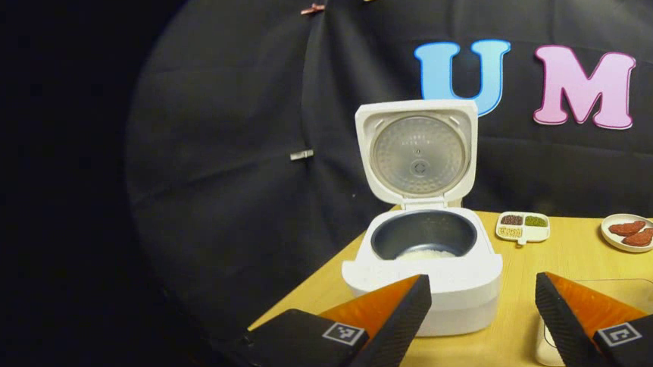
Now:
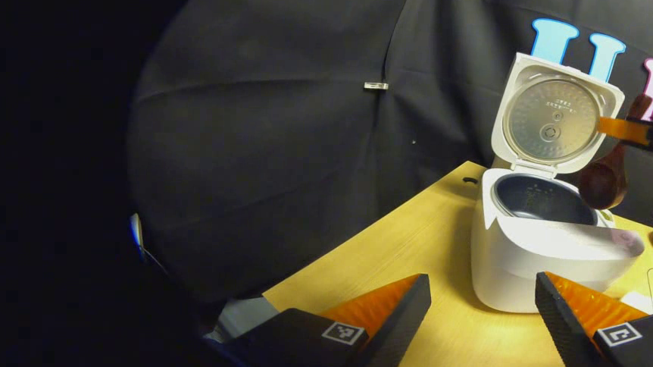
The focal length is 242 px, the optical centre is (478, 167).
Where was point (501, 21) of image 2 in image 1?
[388, 60]
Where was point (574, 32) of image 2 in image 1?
[455, 49]
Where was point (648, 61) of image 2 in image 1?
[540, 50]
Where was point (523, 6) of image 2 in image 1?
[402, 38]
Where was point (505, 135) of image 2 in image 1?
[381, 181]
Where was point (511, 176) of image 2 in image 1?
[394, 218]
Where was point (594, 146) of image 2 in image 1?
[471, 165]
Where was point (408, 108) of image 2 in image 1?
[337, 167]
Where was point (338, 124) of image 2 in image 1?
[281, 194]
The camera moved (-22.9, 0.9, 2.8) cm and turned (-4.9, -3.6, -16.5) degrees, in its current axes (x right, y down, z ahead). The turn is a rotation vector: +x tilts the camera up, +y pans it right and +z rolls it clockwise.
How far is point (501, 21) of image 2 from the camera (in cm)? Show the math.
Same point in image 1: (388, 60)
Lens distortion: too large to triangulate
Depth by eye ≈ 74.0 cm
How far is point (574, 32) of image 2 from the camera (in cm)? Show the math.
Same point in image 1: (455, 49)
Lens distortion: too large to triangulate
Depth by eye ≈ 67.9 cm
